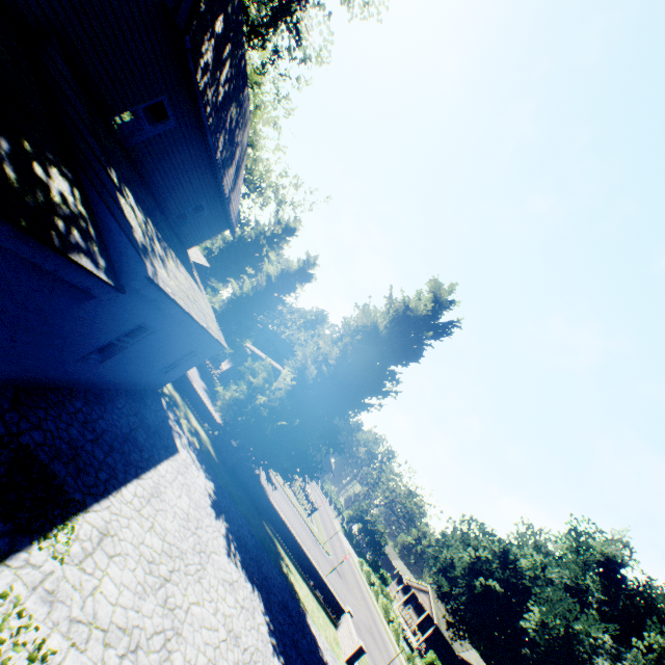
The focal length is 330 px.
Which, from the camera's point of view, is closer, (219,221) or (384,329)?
(219,221)

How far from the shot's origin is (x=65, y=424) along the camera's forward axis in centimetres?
737

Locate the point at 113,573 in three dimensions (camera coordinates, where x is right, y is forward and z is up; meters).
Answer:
(-3.93, 5.98, -4.32)

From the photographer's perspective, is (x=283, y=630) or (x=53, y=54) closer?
(x=53, y=54)

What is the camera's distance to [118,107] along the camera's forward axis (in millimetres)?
8320

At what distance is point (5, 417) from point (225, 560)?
7.60 m

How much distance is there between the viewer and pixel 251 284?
34438mm

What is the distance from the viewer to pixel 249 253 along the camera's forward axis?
2302 inches

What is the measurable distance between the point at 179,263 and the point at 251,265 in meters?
51.9

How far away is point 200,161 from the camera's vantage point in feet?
38.0

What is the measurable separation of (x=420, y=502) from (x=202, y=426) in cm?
7057

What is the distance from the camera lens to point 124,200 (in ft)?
20.7

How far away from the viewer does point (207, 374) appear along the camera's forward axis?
30.0 metres

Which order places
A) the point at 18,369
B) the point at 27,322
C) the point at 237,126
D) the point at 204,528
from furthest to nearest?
the point at 237,126
the point at 204,528
the point at 18,369
the point at 27,322

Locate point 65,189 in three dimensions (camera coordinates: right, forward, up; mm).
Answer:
(-4036, 5035, 2164)

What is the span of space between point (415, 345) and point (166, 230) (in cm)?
1355

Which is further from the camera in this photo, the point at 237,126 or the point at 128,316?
the point at 237,126

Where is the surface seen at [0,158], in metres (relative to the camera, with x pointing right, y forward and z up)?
(-3.53, 3.54, 1.85)

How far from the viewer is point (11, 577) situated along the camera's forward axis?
172 inches

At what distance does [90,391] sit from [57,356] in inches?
124

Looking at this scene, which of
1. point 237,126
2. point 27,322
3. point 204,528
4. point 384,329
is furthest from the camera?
point 384,329

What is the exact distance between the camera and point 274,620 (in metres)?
10.9

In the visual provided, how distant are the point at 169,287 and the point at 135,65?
17.5 ft
